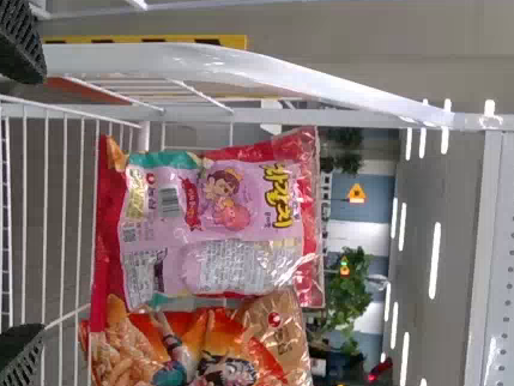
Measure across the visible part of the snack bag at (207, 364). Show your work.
Physical span ≈ 20.1 cm
Endpoints: (95, 383), (306, 349)
Span in pixels = √((306 − 95)² + (383 − 349)²) = 214 px
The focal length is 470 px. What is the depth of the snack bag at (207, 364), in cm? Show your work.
Distance = focal length × physical span ÷ span in pixels = 470 × 20.1 ÷ 214 = 44.1 cm
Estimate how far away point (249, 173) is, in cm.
43.6
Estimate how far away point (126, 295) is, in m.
0.407
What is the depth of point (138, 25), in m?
1.589
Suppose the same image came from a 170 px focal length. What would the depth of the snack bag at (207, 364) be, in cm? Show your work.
Distance = focal length × physical span ÷ span in pixels = 170 × 20.1 ÷ 214 = 16.0 cm
